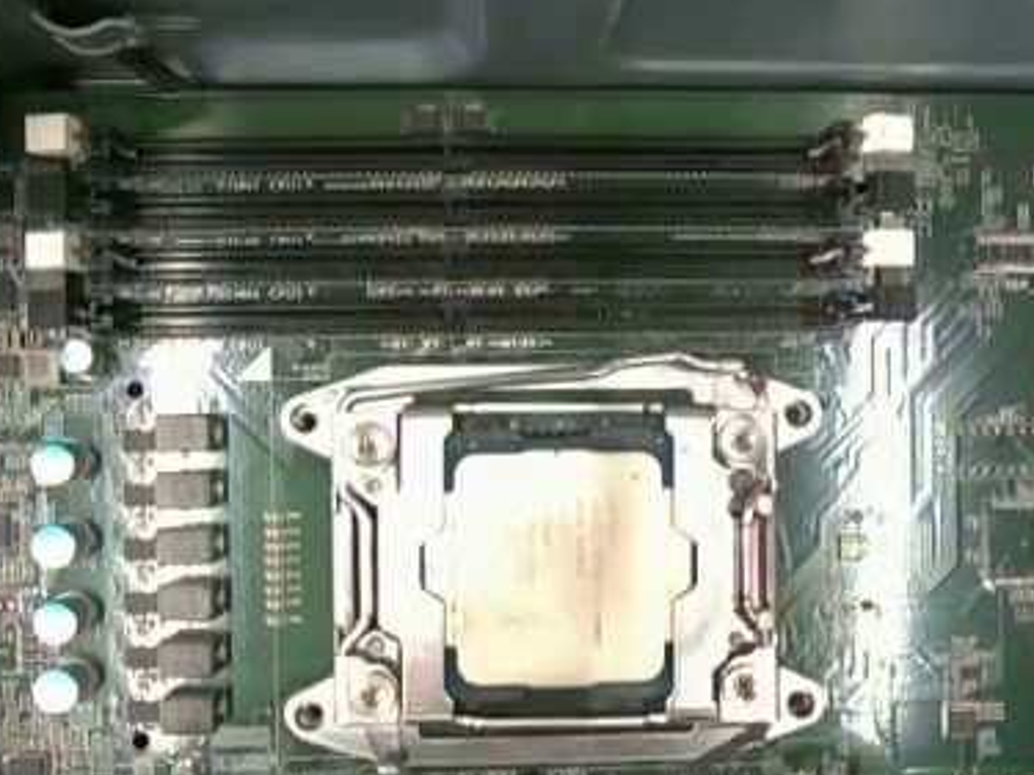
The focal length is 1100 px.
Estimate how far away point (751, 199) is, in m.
0.209
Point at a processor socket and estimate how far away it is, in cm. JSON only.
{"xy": [552, 539], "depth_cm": 20.3}
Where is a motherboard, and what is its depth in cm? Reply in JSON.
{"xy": [235, 503], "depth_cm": 20.8}
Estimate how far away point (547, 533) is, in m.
0.203
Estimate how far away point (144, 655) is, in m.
0.207
